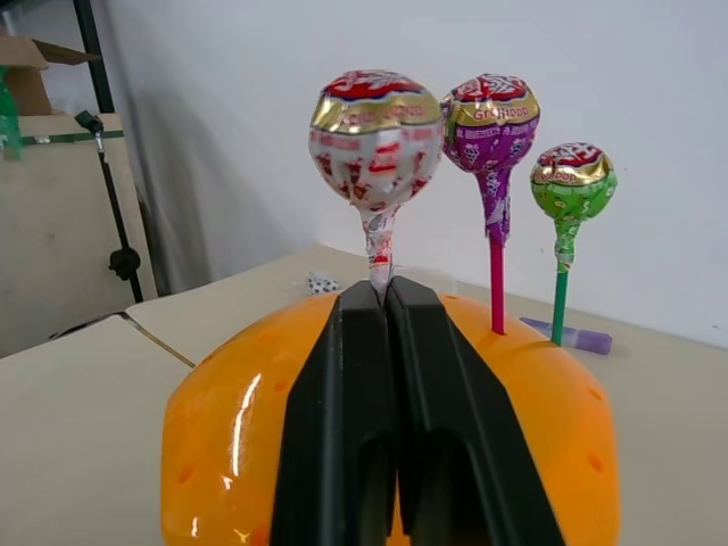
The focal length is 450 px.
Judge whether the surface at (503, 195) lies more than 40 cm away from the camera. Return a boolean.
False

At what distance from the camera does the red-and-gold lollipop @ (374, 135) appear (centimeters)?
8.6 cm, roughly.

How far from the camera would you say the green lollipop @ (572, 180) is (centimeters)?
Estimated at 20.1 cm.

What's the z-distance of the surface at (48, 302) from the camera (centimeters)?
The camera is 85.0 cm from the surface at (48, 302).

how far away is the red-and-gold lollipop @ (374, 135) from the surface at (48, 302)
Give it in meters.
0.971 m

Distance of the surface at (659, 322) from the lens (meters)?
I'd say 0.503 m.

